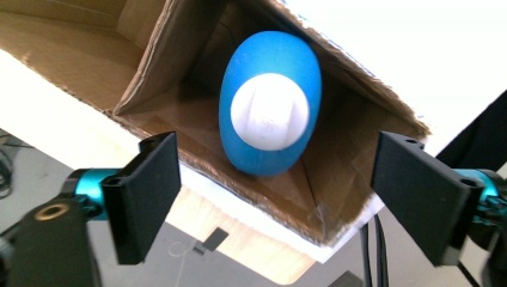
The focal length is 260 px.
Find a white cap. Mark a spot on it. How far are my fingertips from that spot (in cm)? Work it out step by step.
Where the fingertips would meet: at (275, 160), depth ≈ 11.4 cm
White cap: at (269, 109), depth ≈ 11.7 cm
Forward = object depth − fingertip depth = 11.7 − 11.4 = 0.3 cm
Right of the fingertips ≈ -0.2 cm
Down from the fingertips ≈ -2.3 cm
Straight-line distance = √(forward² + right² + down²) = √(0.3² + (-0.2)² + (-2.3)²) = 2.3 cm
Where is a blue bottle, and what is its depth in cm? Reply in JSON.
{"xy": [272, 84], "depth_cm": 11.5}
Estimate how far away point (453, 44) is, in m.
0.270
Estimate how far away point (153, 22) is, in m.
0.282
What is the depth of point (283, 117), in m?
0.118
